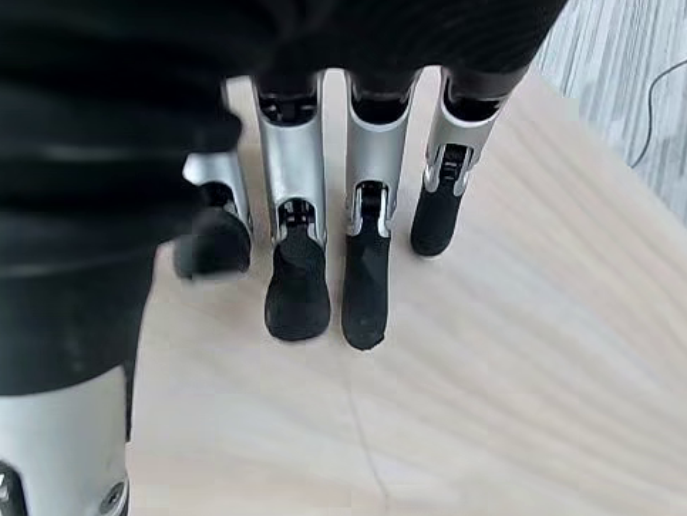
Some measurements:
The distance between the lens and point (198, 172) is 0.123 m.
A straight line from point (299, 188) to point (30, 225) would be 0.091 m long.
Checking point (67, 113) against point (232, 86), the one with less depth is point (67, 113).
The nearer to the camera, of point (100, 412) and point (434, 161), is point (100, 412).
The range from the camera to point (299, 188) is 0.127 m.
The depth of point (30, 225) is 0.040 m.
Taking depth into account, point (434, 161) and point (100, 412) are 0.119 m apart.
